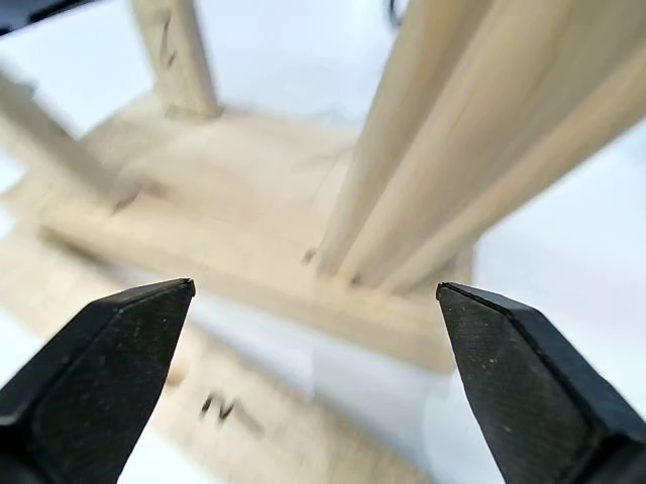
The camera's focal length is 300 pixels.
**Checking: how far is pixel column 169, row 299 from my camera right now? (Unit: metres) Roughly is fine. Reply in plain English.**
The camera is separated from pixel column 169, row 299 by 0.09 metres.

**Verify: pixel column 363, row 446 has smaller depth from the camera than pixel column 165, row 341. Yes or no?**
No.

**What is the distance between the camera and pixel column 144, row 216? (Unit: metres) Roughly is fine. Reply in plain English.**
The estimated depth of pixel column 144, row 216 from the camera is 0.16 metres.

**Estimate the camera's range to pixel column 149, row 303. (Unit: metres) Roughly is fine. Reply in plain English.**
Pixel column 149, row 303 is at a depth of 0.08 metres.

